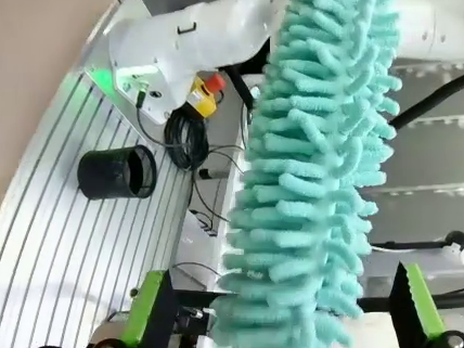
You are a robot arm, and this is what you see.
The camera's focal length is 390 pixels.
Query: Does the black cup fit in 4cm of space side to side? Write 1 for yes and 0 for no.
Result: 0
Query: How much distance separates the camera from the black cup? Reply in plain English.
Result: From where the picture was taken, the black cup is about 55.7cm away.
